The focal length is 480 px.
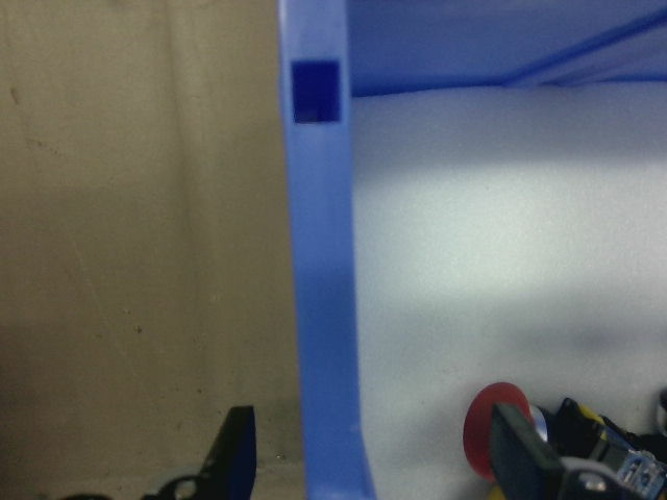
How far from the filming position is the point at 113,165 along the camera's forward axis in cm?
20.4

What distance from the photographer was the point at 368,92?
0.192 meters

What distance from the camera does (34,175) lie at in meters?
0.202

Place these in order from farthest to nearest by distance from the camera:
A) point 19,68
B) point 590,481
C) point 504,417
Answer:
point 19,68 → point 504,417 → point 590,481

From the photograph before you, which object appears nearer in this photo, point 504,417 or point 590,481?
point 590,481

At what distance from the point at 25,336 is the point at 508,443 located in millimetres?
204

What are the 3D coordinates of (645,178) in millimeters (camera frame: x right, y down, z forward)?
(138, -32, 215)

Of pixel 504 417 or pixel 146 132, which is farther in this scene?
pixel 146 132

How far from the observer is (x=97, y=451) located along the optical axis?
228mm

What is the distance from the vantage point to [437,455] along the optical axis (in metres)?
0.229

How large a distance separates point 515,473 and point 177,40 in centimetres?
19.7

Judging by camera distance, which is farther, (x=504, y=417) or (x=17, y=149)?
(x=17, y=149)

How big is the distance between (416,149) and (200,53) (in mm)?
98

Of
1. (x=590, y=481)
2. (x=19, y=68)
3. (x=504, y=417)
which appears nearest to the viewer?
(x=590, y=481)

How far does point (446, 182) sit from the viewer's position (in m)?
0.208

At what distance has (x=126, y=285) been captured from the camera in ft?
0.701

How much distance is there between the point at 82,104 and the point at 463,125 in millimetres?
159

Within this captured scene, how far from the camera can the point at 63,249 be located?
209 millimetres

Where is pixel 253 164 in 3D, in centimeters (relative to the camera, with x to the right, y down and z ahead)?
(-3.6, -3.7, 20.8)

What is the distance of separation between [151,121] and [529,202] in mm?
166

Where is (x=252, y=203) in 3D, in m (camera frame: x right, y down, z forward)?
(-0.037, -0.020, 0.211)

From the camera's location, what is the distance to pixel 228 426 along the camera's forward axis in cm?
13.5

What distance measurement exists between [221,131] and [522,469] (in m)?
0.165
